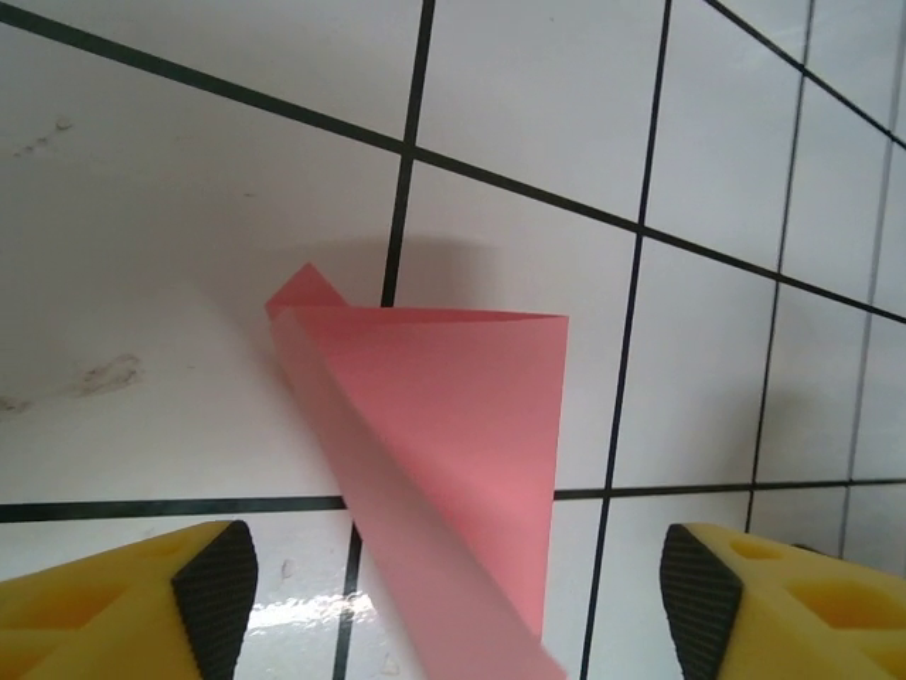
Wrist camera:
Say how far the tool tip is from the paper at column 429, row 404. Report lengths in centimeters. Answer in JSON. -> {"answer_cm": 4.7}
